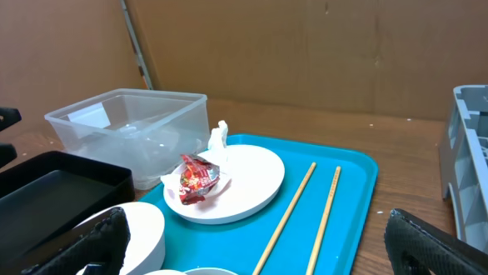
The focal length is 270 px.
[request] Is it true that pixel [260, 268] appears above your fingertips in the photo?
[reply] No
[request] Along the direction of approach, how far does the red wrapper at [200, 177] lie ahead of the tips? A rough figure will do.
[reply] ~0.24 m
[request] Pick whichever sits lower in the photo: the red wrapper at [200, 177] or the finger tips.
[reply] The finger tips
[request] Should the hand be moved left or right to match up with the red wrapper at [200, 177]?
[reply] Left
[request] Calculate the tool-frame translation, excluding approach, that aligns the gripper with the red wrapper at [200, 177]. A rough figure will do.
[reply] Left: 0.08 m, then down: 0.15 m
